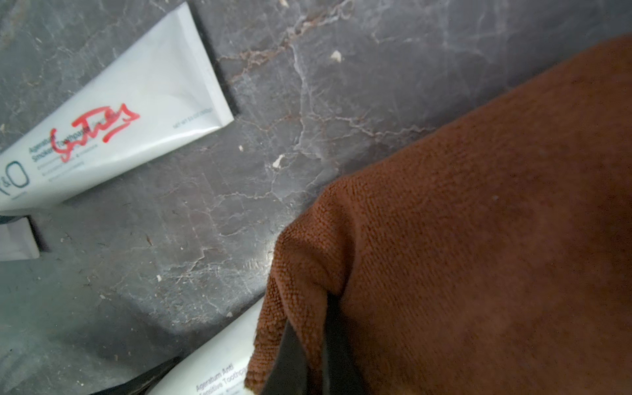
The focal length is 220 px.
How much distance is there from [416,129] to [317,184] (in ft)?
0.149

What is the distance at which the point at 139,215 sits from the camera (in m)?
0.136

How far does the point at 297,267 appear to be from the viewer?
0.265 feet

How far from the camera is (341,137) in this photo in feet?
0.307

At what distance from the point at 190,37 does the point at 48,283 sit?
225 mm

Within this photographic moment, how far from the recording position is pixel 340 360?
6.3 cm

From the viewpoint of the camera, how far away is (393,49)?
0.269 feet

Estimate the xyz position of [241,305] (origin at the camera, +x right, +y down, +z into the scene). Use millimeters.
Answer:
(-41, 62, 131)

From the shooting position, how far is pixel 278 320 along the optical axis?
0.079 m

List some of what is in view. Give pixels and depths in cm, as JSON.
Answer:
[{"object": "white red-scribbled tube", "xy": [113, 137], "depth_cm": 10.6}]

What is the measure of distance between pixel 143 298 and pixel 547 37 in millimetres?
237

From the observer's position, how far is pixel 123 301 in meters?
0.159

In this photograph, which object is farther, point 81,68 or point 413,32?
point 81,68

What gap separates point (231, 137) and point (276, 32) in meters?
0.047

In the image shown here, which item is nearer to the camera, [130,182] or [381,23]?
[381,23]

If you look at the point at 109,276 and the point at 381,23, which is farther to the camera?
the point at 109,276

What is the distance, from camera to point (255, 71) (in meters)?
0.097

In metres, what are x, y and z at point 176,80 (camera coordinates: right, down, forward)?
(-0.061, -0.047, 0.100)
